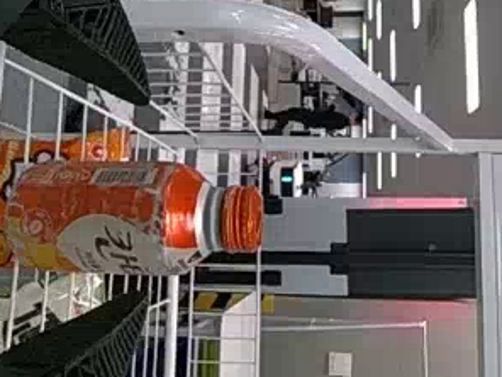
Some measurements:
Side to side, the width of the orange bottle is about 6.0 cm.
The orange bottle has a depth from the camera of 18.2 cm.
